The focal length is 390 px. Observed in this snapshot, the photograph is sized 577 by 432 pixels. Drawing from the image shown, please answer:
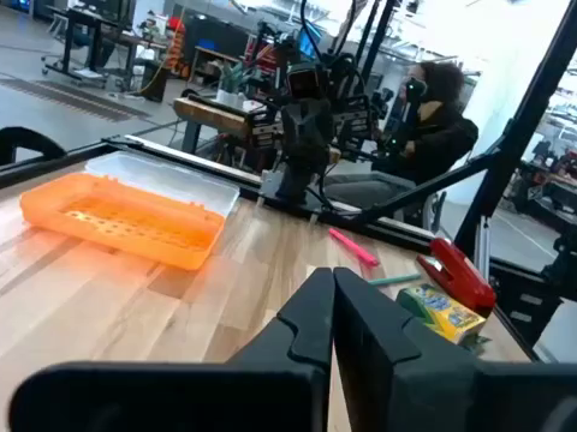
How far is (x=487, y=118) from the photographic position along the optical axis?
190.11 inches

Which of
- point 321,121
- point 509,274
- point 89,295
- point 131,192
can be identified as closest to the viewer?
point 89,295

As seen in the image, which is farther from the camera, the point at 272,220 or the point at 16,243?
the point at 272,220

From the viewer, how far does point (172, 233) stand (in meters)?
0.539

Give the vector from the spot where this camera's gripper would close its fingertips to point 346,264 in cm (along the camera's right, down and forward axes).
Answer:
(8.1, 5.9, 52.1)

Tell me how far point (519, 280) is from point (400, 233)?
266mm

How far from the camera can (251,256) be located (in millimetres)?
557

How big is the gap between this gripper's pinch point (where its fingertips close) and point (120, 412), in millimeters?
80

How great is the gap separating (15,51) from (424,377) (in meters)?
7.043

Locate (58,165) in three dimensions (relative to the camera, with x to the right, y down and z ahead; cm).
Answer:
(-36.2, -8.0, 62.3)

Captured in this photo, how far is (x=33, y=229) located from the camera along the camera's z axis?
1.485 feet

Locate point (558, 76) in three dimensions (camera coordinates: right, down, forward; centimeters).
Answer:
(47.4, -24.6, 66.1)

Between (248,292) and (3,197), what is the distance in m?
0.331

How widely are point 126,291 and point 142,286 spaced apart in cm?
1.8

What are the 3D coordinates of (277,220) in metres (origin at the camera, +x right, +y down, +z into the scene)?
(-0.020, 0.008, 0.721)

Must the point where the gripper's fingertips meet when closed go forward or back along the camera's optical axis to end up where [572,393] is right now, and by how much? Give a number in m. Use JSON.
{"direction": "back", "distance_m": 0.075}

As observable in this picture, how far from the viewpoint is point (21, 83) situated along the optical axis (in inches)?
183.34

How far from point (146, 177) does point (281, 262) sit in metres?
0.294

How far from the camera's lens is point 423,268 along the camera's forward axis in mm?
713

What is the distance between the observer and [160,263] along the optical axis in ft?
1.539

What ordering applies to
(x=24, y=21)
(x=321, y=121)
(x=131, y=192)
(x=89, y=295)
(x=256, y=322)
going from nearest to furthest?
(x=89, y=295) → (x=256, y=322) → (x=131, y=192) → (x=321, y=121) → (x=24, y=21)

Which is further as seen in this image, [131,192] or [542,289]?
[542,289]

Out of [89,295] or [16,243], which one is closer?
[89,295]

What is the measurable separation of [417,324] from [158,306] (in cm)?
36.7

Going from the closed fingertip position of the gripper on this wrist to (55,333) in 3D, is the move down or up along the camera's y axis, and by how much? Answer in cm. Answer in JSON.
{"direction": "down", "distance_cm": 7.7}

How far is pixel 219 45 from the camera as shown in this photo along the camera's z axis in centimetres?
492.5

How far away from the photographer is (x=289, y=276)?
0.534m
